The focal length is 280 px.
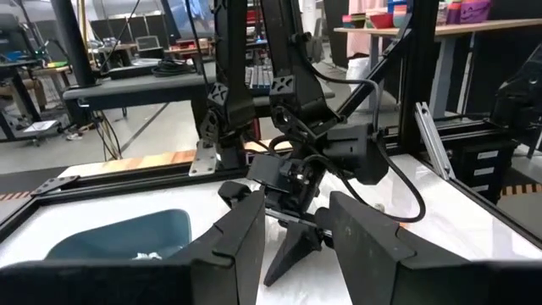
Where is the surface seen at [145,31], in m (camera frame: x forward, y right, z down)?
(4.797, -2.261, -2.173)

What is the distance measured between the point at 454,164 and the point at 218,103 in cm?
48.6

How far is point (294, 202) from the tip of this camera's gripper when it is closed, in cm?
19.6

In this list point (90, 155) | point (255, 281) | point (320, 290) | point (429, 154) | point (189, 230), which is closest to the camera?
point (255, 281)

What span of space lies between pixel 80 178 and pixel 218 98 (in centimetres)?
34.5

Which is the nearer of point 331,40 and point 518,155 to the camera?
point 518,155

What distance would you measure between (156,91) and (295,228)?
642 mm

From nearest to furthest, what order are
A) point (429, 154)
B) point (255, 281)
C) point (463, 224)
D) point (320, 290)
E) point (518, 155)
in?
point (255, 281) → point (320, 290) → point (463, 224) → point (429, 154) → point (518, 155)

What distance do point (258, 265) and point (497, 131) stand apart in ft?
2.184

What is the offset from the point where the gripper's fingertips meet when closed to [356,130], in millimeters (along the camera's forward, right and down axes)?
(180, 77, -45)

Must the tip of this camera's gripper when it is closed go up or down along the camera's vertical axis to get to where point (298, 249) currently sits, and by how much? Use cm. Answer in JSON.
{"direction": "down", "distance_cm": 8.7}

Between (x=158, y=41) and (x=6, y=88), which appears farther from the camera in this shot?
(x=158, y=41)

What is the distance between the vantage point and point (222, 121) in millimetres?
476

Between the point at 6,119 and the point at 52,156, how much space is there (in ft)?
3.817

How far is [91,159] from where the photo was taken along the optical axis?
2.765 meters

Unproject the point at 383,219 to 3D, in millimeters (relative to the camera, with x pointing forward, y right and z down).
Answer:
(79, 32, 19)

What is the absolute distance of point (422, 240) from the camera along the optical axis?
0.220 feet

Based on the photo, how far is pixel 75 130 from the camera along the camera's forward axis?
3.519 metres

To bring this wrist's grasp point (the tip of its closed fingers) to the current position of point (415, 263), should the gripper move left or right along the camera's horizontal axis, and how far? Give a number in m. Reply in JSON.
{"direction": "right", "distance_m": 0.019}

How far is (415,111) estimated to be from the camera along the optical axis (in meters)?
0.508

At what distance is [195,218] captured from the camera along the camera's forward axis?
16.62 inches

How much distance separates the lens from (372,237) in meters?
0.070

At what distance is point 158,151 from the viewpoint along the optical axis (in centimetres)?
278.6

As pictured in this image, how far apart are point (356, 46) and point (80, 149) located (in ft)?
12.056

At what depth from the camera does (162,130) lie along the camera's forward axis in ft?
10.947

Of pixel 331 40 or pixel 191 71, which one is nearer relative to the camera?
pixel 191 71

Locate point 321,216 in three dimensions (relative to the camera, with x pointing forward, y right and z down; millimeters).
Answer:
(299, 52, 67)
